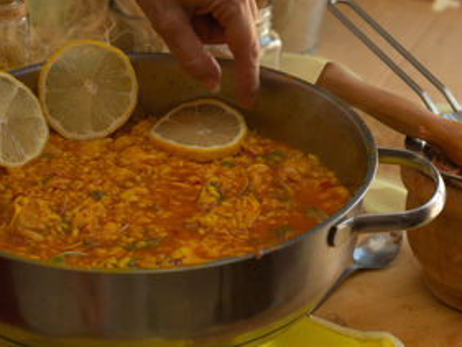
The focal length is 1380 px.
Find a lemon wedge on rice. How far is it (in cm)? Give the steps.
Position in the image: (201, 130)
Edges: (150, 132), (245, 129)
Size in the image = sqrt((245 - 150)**2 + (132 - 129)**2) = 95 px
Real size ~ 7.0 cm
Depth = focal length * real size / size in the image = 1380 * 7.0 / 95 = 101.7 cm
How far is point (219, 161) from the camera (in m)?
0.986
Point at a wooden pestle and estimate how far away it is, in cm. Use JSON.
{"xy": [421, 122], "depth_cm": 94.3}
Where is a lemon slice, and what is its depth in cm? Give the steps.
Position in the image: (87, 89)
Edges: (50, 124), (125, 56)
Size in the image = sqrt((125 - 50)**2 + (124 - 56)**2) = 101 px
Real size ~ 7.4 cm
Depth = focal length * real size / size in the image = 1380 * 7.4 / 101 = 101.1 cm
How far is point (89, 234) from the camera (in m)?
0.878
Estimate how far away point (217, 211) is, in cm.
90.3
